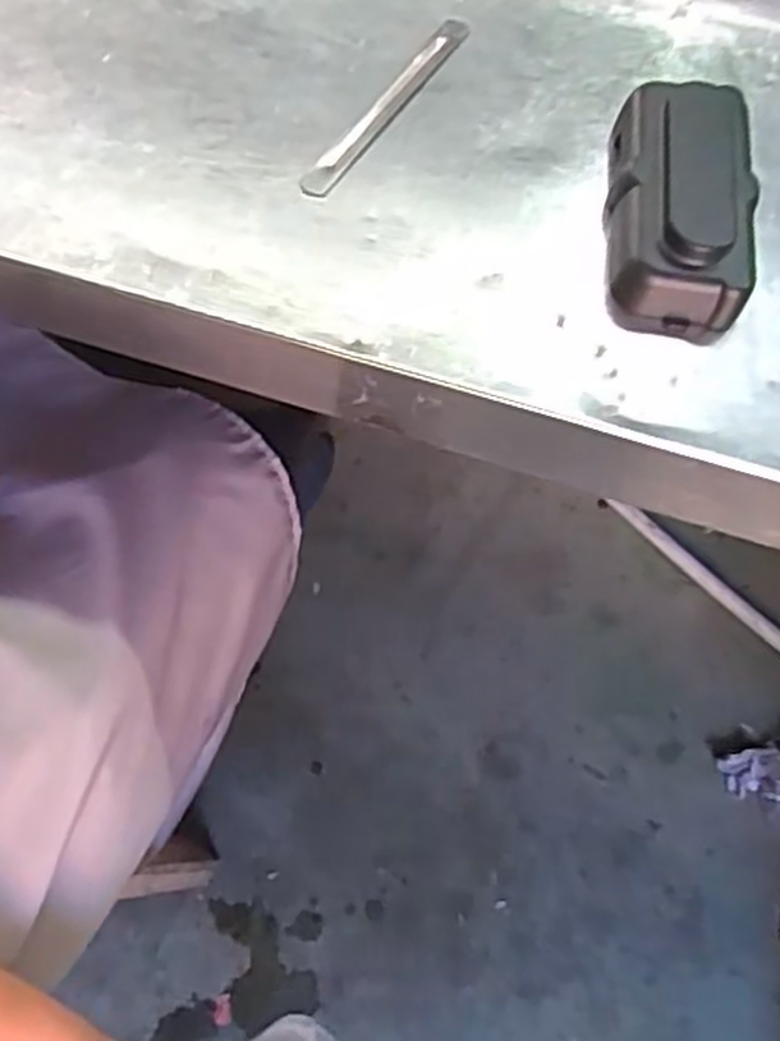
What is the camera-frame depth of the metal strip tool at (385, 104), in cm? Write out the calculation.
Edges: (463, 22), (306, 196)
Actual size across the view ≈ 9.9 cm
Apparent size = sqrt((463 - 306)^2 + (196 - 22)^2) = 234 px
Focal length ≈ 930 px
Depth = focal length * actual size / apparent size = 930 * 9.9 / 234 = 39.3 cm
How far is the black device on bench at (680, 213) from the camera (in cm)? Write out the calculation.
Edges: (692, 81), (682, 340)
Actual size across the view ≈ 9.9 cm
Apparent size = sqrt((692 - 682)^2 + (340 - 81)^2) = 259 px
Depth = focal length * actual size / apparent size = 930 * 9.9 / 259 = 35.5 cm
